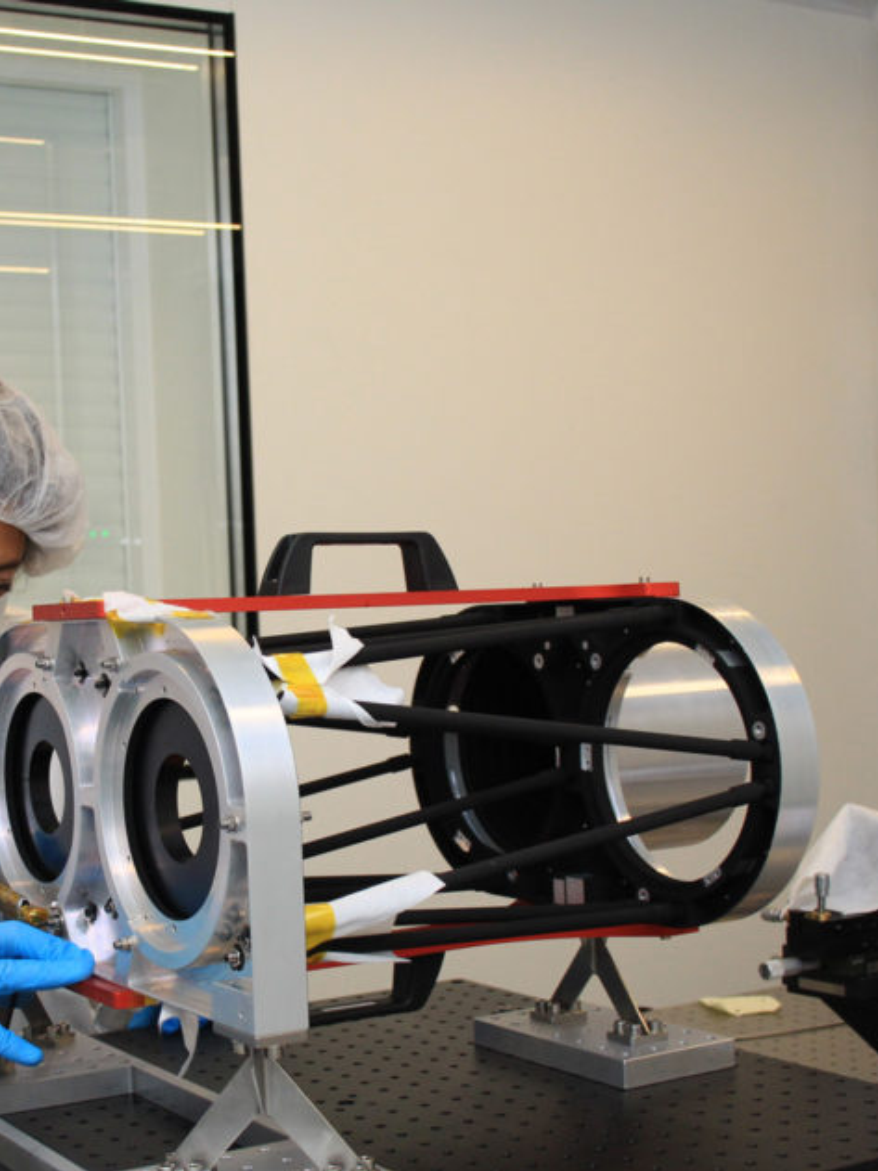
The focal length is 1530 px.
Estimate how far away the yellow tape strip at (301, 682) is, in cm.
92.4
